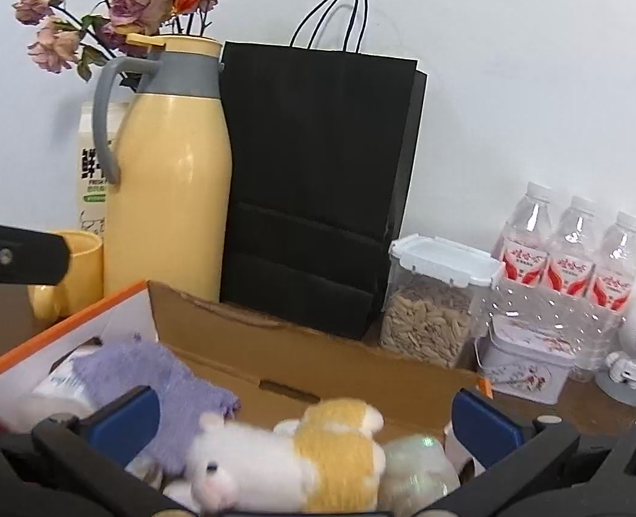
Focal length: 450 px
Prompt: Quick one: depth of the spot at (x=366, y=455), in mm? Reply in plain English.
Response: 242 millimeters from the camera.

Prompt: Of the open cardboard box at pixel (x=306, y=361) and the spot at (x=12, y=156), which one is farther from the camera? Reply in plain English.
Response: The spot at (x=12, y=156).

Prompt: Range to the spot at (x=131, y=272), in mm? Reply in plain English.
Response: 449 millimeters or so.

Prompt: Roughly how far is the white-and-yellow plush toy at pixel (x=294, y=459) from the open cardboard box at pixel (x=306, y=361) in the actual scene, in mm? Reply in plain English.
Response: Around 158 millimeters.

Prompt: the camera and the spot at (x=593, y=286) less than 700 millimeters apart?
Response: Yes

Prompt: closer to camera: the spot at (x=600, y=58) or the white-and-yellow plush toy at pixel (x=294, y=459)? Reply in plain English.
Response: The closer one is the white-and-yellow plush toy at pixel (x=294, y=459).

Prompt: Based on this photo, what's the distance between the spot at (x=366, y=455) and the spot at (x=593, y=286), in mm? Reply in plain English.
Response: Around 408 millimeters.

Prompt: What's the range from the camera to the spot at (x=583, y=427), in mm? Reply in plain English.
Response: The spot at (x=583, y=427) sits about 417 millimeters away.

